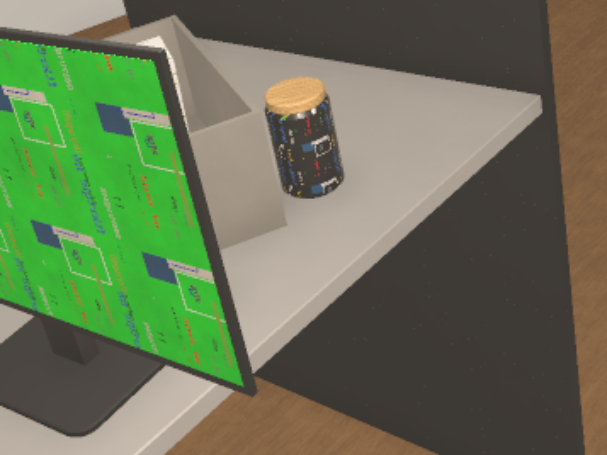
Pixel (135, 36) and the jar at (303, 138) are 0.38 m apart.
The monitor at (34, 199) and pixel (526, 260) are 0.95 m apart.
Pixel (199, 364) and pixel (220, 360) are 0.03 m apart.
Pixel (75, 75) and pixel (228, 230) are 0.51 m apart.
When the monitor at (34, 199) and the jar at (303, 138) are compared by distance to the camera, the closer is the monitor.
